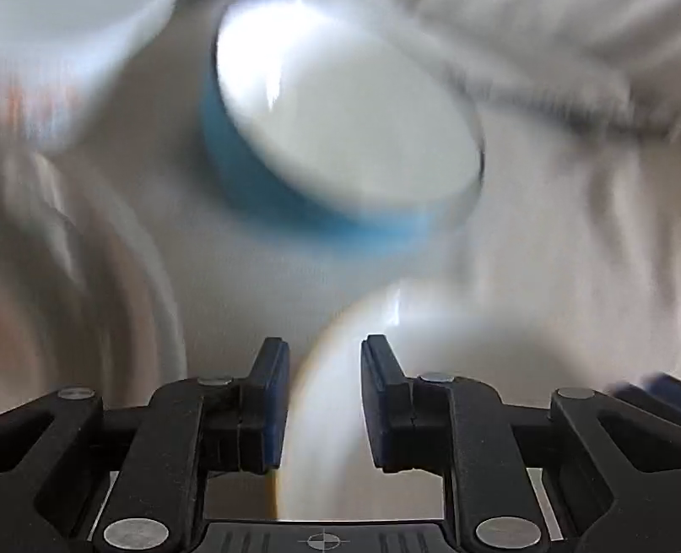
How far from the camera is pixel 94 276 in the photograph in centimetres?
20.4

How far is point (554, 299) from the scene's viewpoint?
378 millimetres

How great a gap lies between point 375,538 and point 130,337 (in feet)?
0.472

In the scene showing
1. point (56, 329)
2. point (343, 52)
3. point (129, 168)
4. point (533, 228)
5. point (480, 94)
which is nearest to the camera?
point (56, 329)

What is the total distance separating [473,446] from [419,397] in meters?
0.026

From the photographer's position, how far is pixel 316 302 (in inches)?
11.60

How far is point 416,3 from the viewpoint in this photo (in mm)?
496

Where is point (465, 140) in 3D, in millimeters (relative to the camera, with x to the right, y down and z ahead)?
(63, -67, 307)

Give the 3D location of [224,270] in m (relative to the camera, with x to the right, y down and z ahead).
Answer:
(-0.051, -0.002, 0.279)

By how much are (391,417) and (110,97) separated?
25.4cm

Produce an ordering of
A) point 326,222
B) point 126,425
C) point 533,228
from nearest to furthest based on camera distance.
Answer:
point 126,425, point 326,222, point 533,228

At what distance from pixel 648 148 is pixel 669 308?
0.224 metres

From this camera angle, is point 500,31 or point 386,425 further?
point 500,31

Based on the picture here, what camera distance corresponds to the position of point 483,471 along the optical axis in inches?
3.03

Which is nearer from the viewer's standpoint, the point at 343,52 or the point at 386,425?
the point at 386,425

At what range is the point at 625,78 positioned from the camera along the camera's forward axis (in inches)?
22.82

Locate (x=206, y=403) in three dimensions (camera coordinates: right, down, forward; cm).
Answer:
(-2.1, 2.0, 9.8)

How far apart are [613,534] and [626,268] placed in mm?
413

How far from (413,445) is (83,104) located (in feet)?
0.732

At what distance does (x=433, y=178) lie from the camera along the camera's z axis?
0.987 ft

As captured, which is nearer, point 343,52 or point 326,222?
point 326,222

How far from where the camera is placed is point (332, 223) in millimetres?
252

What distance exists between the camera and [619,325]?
0.397m
